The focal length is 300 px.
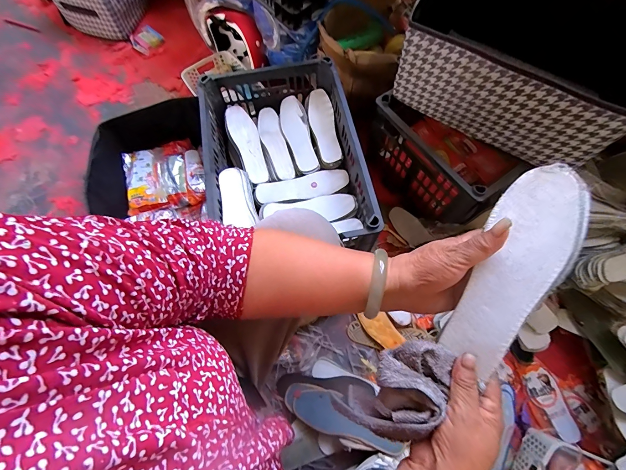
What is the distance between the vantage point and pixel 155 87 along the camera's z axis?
1162 mm

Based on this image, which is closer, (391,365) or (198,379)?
(198,379)

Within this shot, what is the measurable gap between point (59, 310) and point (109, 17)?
5.139 ft

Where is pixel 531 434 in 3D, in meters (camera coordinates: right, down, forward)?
(0.481, 0.438, 0.659)

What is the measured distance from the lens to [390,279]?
300mm

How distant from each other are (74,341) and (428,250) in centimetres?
28.7

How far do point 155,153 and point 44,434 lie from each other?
0.959 metres

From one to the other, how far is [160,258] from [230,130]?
63.0 cm

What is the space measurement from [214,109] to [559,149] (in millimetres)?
784

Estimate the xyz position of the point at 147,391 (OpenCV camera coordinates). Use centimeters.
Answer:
(-11.0, 10.4, 20.1)

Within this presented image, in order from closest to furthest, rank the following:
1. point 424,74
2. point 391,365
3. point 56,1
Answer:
point 391,365
point 424,74
point 56,1

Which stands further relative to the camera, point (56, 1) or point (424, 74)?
point (56, 1)

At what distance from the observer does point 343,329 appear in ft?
2.603

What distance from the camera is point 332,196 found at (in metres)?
0.744

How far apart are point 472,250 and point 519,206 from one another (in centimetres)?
6.4

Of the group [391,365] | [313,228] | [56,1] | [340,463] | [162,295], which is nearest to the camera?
[162,295]

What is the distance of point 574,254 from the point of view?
0.262 meters

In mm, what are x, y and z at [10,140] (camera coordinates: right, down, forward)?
(-1116, -348, 1108)

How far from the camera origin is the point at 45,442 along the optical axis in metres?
0.145

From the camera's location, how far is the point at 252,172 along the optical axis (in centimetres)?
77.0

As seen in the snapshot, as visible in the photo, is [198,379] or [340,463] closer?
[198,379]

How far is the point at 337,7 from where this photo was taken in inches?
32.82

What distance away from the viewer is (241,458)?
0.237m
